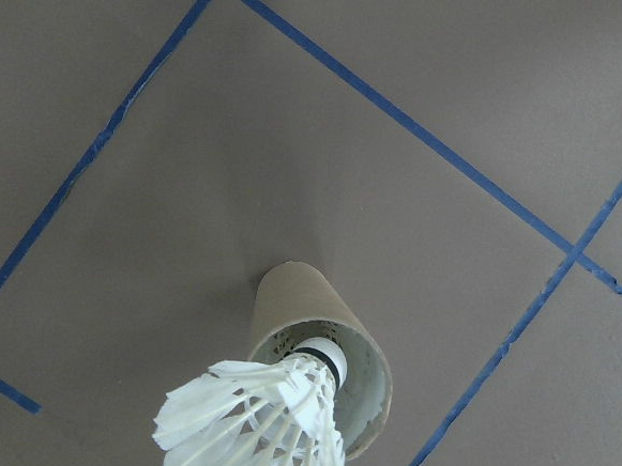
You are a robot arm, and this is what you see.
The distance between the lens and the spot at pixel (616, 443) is 0.467 m.
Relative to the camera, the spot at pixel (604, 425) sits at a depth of 0.465 m.
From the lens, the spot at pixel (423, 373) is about 0.453 m away.
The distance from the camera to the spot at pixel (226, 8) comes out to 0.432 m.
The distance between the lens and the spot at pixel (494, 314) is 0.456 m.
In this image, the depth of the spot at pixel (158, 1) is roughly 0.428 m.
